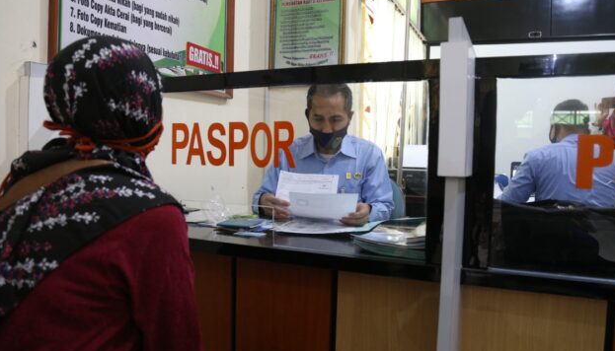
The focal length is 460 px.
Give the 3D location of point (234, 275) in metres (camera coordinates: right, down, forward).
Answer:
(-0.20, 0.28, 1.29)

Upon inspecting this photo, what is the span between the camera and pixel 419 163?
3.62 feet

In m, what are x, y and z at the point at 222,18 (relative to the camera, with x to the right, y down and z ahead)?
(-0.47, -0.87, 2.54)

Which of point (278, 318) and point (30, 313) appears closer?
point (30, 313)

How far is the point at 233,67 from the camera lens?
2.69 metres

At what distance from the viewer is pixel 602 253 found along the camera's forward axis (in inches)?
39.6

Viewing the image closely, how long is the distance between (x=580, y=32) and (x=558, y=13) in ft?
1.04

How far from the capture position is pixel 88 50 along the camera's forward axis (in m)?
0.69

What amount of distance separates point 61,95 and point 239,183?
0.79m

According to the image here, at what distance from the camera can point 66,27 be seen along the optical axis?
1.55 metres

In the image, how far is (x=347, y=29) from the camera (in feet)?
10.6

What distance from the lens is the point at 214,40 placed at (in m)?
2.47

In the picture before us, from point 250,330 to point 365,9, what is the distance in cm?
301

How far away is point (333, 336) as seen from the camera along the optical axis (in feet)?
3.85

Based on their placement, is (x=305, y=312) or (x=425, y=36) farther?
(x=425, y=36)

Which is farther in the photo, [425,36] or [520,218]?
[425,36]

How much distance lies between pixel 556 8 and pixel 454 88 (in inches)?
165

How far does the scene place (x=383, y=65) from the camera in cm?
108

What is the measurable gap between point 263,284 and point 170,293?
0.56 metres

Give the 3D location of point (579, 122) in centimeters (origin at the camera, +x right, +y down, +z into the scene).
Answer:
(55, -11, 96)

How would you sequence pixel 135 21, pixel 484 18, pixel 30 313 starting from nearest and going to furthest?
pixel 30 313 → pixel 135 21 → pixel 484 18

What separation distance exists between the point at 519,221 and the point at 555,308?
19cm

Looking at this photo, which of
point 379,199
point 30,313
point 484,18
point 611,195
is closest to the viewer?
point 30,313
